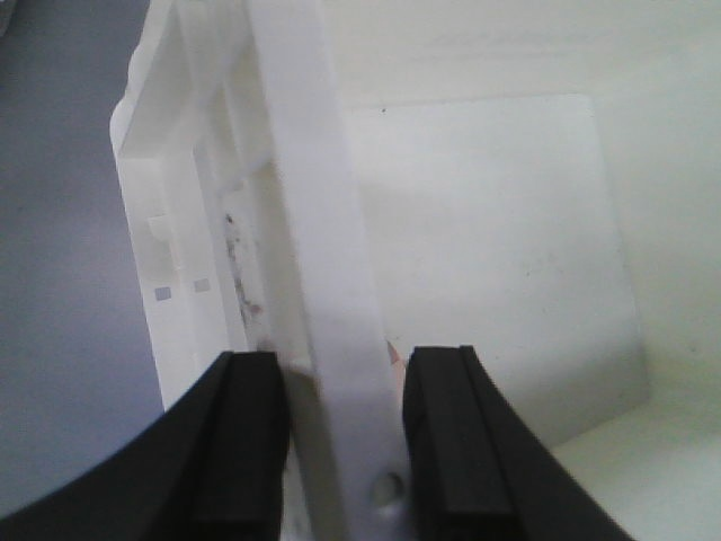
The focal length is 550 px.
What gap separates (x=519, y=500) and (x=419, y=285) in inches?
11.86

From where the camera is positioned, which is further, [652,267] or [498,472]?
[652,267]

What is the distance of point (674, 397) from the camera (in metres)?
0.428

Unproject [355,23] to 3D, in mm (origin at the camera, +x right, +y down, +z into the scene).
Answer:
(3, -97, 244)

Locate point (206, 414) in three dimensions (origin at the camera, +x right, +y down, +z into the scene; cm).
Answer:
(-2.2, 2.6, 8.7)

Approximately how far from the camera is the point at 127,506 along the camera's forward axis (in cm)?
6.5

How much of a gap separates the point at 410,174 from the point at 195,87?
237 millimetres

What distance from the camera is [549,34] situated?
0.321 metres

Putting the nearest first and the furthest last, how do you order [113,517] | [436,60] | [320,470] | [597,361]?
[113,517], [320,470], [436,60], [597,361]

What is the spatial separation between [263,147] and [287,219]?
18 mm

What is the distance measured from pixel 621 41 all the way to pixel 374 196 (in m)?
0.180

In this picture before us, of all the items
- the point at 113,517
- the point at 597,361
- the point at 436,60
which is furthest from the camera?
the point at 597,361

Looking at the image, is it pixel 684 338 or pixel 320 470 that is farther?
pixel 684 338

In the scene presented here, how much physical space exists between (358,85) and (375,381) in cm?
25.7

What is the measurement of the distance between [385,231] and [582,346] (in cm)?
18.5

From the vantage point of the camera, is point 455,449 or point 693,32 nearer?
point 455,449

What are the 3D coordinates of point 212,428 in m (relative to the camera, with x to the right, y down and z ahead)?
(-0.021, 0.028, 0.086)

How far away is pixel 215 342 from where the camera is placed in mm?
293

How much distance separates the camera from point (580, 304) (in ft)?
1.395

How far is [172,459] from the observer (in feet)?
0.244

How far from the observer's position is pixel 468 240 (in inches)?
15.27

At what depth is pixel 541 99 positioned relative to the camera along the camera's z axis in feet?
1.402

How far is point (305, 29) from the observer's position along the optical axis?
0.097 m
